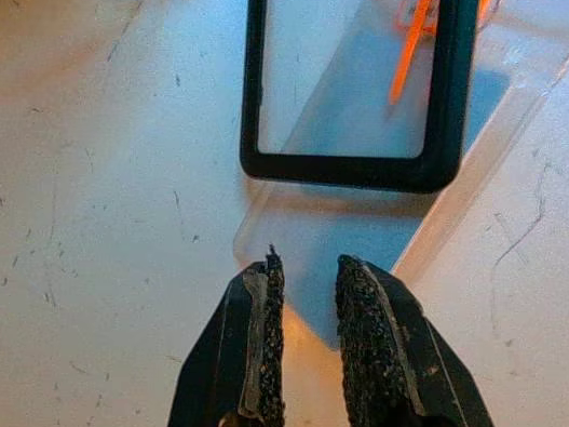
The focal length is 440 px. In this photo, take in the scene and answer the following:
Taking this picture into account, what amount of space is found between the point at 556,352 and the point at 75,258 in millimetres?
160

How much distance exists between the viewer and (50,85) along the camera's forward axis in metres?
0.152

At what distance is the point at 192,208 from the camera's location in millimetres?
151

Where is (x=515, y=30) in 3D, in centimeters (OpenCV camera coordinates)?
(5.6, -4.4, 10.8)

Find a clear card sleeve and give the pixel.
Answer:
(354, 237)

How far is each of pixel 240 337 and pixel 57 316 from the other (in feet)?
0.401

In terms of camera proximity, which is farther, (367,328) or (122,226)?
(122,226)

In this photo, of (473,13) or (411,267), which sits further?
(411,267)

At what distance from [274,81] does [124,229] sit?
0.247ft

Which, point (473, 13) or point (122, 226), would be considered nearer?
point (473, 13)

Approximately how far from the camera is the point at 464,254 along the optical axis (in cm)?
12.1

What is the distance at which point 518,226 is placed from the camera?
118mm

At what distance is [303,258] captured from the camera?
13.5 cm

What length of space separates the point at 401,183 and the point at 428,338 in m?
0.041

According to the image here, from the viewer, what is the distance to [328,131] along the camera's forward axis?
12.8 cm

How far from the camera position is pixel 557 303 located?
0.120m

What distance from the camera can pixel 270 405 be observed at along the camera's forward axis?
2.81 inches

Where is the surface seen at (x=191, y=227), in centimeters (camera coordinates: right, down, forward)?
(-3.2, 0.5, 15.2)
